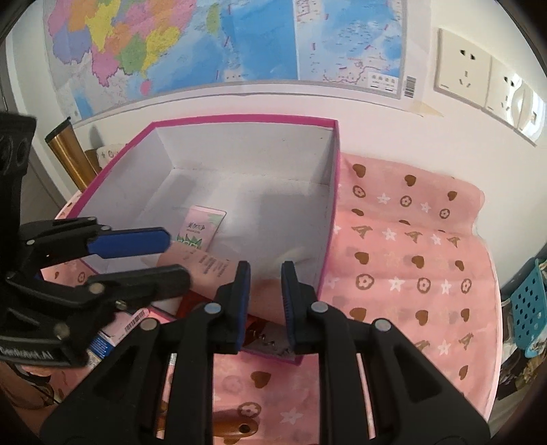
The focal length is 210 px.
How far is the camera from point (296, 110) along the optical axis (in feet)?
0.842

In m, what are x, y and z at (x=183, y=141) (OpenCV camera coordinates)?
(-0.134, -0.120, 0.308)

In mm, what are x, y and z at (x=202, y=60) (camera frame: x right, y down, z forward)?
(-90, -222, 229)

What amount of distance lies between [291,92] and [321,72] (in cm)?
5.1

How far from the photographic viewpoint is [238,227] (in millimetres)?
271

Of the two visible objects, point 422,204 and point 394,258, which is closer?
point 394,258

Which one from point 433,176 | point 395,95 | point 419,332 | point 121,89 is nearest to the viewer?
point 419,332

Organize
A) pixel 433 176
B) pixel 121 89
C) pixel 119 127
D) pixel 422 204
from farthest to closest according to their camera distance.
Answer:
1. pixel 119 127
2. pixel 121 89
3. pixel 422 204
4. pixel 433 176

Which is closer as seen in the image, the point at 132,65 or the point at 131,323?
the point at 131,323

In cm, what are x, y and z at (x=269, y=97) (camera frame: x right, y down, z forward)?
(0.5, -16.1, 25.4)

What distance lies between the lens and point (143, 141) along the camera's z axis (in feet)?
0.922

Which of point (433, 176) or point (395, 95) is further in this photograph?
point (433, 176)

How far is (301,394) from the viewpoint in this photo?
0.139 m

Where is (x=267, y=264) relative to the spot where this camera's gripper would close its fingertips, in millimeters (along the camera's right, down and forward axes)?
(1, 19, 110)

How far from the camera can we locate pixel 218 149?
30.4 centimetres

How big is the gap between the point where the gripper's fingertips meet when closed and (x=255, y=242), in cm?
12.9

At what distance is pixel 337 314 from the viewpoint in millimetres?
74

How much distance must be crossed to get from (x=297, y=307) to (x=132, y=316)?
0.201 m

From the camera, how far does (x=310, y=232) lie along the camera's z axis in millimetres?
254

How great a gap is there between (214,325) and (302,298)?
0.039m

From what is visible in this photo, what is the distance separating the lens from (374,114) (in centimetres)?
22.1

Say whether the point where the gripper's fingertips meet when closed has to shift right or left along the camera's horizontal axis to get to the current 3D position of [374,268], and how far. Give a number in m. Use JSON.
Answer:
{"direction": "right", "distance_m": 0.124}

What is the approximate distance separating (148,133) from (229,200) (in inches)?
7.07

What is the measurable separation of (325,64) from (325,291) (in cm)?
26.0

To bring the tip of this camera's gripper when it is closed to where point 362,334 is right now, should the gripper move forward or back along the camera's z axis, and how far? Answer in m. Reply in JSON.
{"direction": "back", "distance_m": 0.063}

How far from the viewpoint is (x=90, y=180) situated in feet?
1.304
